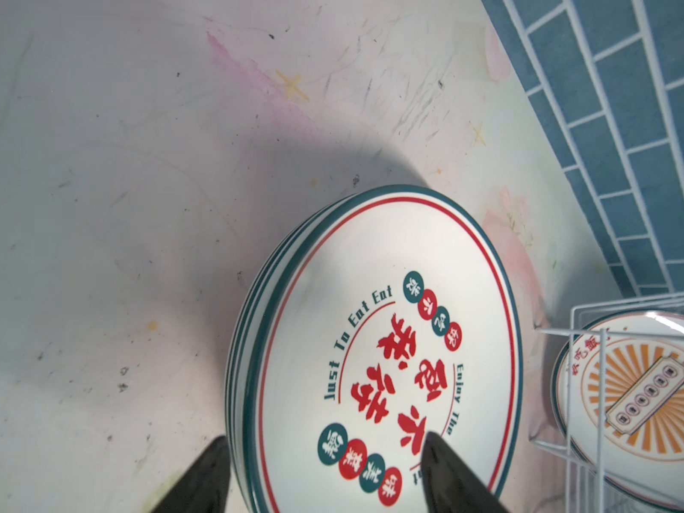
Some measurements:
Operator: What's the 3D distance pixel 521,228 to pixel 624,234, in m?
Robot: ~0.281 meters
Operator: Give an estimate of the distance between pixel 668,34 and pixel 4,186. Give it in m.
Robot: ~0.509 meters
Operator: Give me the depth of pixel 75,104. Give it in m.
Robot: ~0.120 meters
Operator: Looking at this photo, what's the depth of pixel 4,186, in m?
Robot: ~0.104 meters
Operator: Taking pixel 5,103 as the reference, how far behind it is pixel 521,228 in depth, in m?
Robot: ~0.228 meters
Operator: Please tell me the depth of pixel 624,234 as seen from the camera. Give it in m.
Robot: ~0.480 meters
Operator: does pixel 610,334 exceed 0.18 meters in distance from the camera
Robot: yes
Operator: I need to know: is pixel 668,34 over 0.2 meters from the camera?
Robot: yes
